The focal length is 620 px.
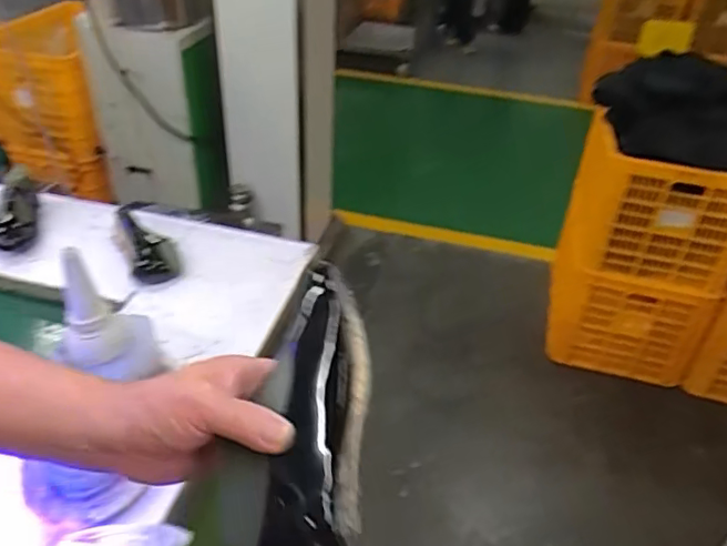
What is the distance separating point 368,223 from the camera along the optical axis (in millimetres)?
2630

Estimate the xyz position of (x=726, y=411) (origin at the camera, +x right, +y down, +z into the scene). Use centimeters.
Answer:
(110.5, 42.0, 190.3)

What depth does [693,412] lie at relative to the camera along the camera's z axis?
188.0cm

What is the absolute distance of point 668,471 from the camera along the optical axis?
1.690m

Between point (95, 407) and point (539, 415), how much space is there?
5.226 ft

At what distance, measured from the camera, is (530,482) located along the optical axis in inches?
64.03

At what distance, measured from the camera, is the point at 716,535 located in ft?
5.155

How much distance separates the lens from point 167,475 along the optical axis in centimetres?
41.9

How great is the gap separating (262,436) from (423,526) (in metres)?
1.310

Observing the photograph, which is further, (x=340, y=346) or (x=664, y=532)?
(x=664, y=532)

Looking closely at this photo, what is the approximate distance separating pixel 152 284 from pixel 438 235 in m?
1.748

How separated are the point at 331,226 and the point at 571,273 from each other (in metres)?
1.019

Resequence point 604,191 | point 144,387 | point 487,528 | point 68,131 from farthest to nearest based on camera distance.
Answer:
point 68,131 → point 604,191 → point 487,528 → point 144,387

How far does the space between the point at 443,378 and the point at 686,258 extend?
75.9 cm

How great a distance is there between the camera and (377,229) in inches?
103.72

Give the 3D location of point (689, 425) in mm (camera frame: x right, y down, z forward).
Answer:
(950, 443, 1819)

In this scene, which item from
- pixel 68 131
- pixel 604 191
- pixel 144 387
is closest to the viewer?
pixel 144 387

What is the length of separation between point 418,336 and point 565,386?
18.61 inches

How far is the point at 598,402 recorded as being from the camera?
74.02 inches

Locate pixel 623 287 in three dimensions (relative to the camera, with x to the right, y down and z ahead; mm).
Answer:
(768, 44, 1845)

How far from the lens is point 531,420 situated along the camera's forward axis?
5.818 ft

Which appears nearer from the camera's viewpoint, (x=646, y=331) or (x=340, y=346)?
(x=340, y=346)
